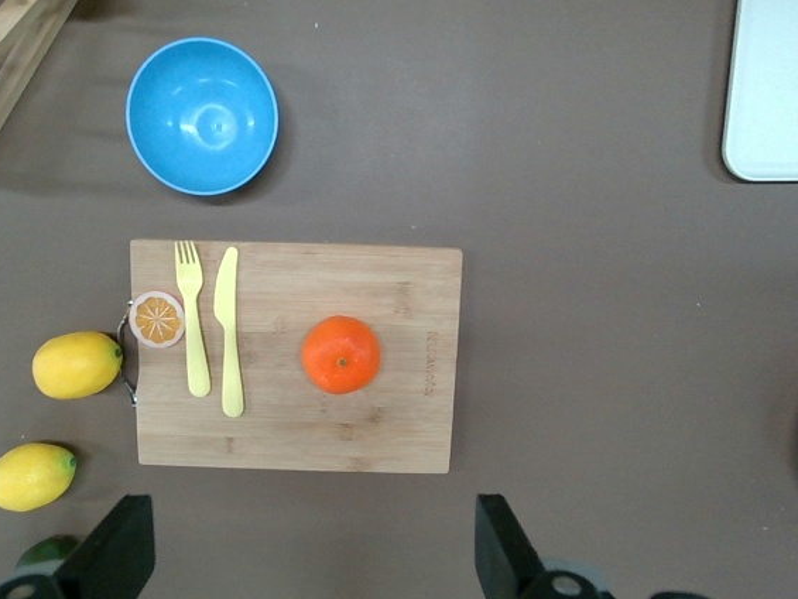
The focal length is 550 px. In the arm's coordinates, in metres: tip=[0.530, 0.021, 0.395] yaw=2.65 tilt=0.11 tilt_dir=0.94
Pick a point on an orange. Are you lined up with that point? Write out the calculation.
Orange: pixel (341, 349)
Where the gripper would land: (345, 287)
Gap right in the image ≈ -0.004 m
Gap up in the image ≈ -0.046 m
Image right, in the arm's axes = (cos(yaw), sin(yaw)) = (cos(2.65), sin(2.65)) = (-0.882, 0.472)
Image up, in the arm's axes = (-sin(yaw), cos(yaw)) = (-0.472, -0.882)
Move = gap right * image right + gap up * image up = -0.004 * (-0.882, 0.472) + (-0.046) * (-0.472, -0.882) = (0.025, 0.039) m
Goal = tip + move = (0.530, 0.021) + (0.025, 0.039) = (0.555, 0.060) m
Distance to move = sqrt(0.025^2 + 0.039^2) = 0.046 m
Lined up (within 0.02 m)? 0.046 >= 0.02, so no
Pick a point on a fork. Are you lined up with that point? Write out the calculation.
Fork: pixel (191, 279)
Where the gripper would land: (345, 287)
Gap right in the image ≈ -0.152 m
Gap up in the image ≈ 0.012 m
Image right, in the arm's axes = (cos(yaw), sin(yaw)) = (cos(2.65), sin(2.65)) = (-0.882, 0.472)
Image up, in the arm's axes = (-sin(yaw), cos(yaw)) = (-0.472, -0.882)
Move = gap right * image right + gap up * image up = -0.152 * (-0.882, 0.472) + 0.012 * (-0.472, -0.882) = (0.128, -0.082) m
Goal = tip + move = (0.530, 0.021) + (0.128, -0.082) = (0.658, -0.061) m
Distance to move = sqrt(0.128^2 + (-0.082)^2) = 0.152 m
Lined up (within 0.02 m)? 0.152 >= 0.02, so no
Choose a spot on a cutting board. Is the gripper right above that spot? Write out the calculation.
Cutting board: pixel (391, 427)
Where the gripper would land: (345, 287)
Gap right in the image ≈ 0.045 m
Gap up in the image ≈ -0.148 m
Image right, in the arm's axes = (cos(yaw), sin(yaw)) = (cos(2.65), sin(2.65)) = (-0.882, 0.472)
Image up, in the arm's axes = (-sin(yaw), cos(yaw)) = (-0.472, -0.882)
Move = gap right * image right + gap up * image up = 0.045 * (-0.882, 0.472) + (-0.148) * (-0.472, -0.882) = (0.030, 0.152) m
Goal = tip + move = (0.530, 0.021) + (0.030, 0.152) = (0.560, 0.173) m
Distance to move = sqrt(0.030^2 + 0.152^2) = 0.155 m
Lined up (within 0.02 m)? 0.155 >= 0.02, so no
